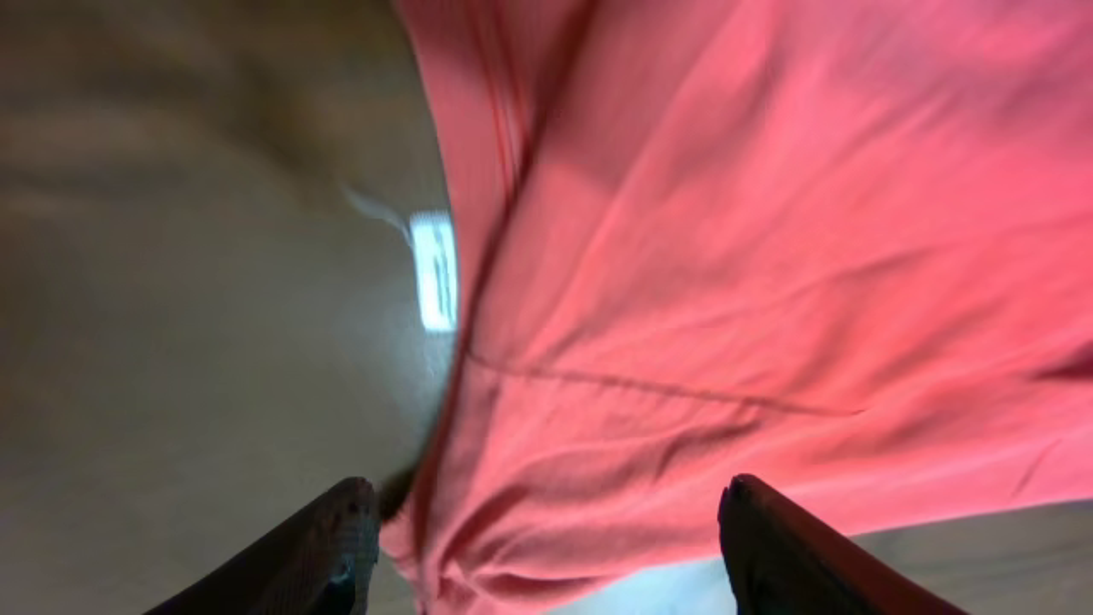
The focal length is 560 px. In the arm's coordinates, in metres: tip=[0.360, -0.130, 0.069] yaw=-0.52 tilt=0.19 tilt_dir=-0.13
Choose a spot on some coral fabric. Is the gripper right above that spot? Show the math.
Coral fabric: at (772, 181)
Where the gripper would land: (502, 327)
Gap right in the image ≈ 0.079 m
Gap up in the image ≈ 0.042 m
Image right, in the arm's axes = (cos(yaw), sin(yaw)) = (cos(-0.52), sin(-0.52)) = (0.868, -0.497)
Image up, in the arm's axes = (-sin(yaw), cos(yaw)) = (0.497, 0.868)
Move = gap right × image right + gap up × image up = 0.079 × (0.868, -0.497) + 0.042 × (0.497, 0.868) = (0.089, -0.003) m
Target = tip + move = (0.360, -0.130) + (0.089, -0.003) = (0.449, -0.133) m
Distance to move = √(0.089² + (-0.003)²) = 0.089 m
Lined up (within 0.02 m)? 0.089 ≥ 0.02, so no
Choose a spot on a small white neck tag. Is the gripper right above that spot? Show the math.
Small white neck tag: at (431, 222)
Where the gripper would land: (502, 327)
Gap right in the image ≈ -0.018 m
Gap up in the image ≈ 0.032 m
Image right, in the arm's axes = (cos(yaw), sin(yaw)) = (cos(-0.52), sin(-0.52)) = (0.868, -0.497)
Image up, in the arm's axes = (-sin(yaw), cos(yaw)) = (0.497, 0.868)
Move = gap right × image right + gap up × image up = -0.018 × (0.868, -0.497) + 0.032 × (0.497, 0.868) = (0.000, 0.037) m
Target = tip + move = (0.360, -0.130) + (0.000, 0.037) = (0.360, -0.093) m
Distance to move = √(0.000² + 0.037²) = 0.037 m
Lined up (within 0.02 m)? 0.037 ≥ 0.02, so no
